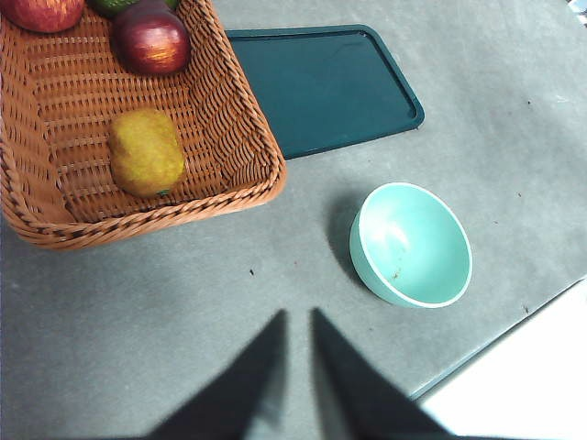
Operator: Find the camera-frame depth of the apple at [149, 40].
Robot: About 34.8 cm
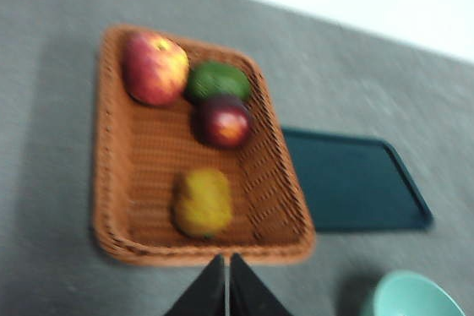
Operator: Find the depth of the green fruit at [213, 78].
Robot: About 44.5 cm
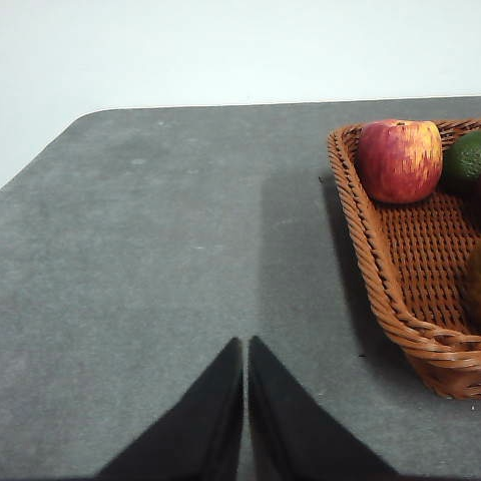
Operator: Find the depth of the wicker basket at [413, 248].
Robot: About 34.5 cm
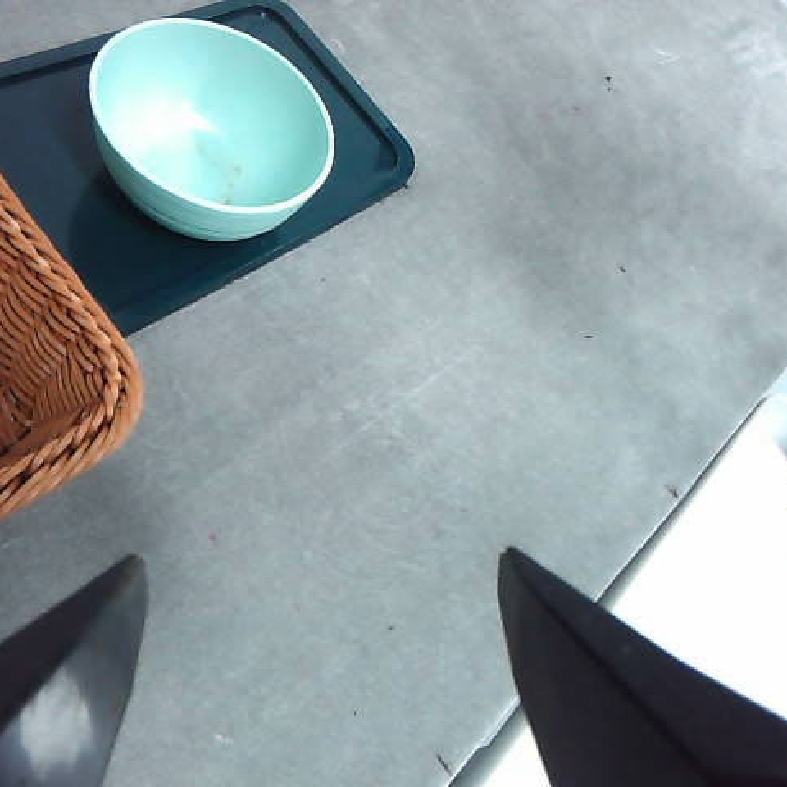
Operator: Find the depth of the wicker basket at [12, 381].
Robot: About 31.8 cm
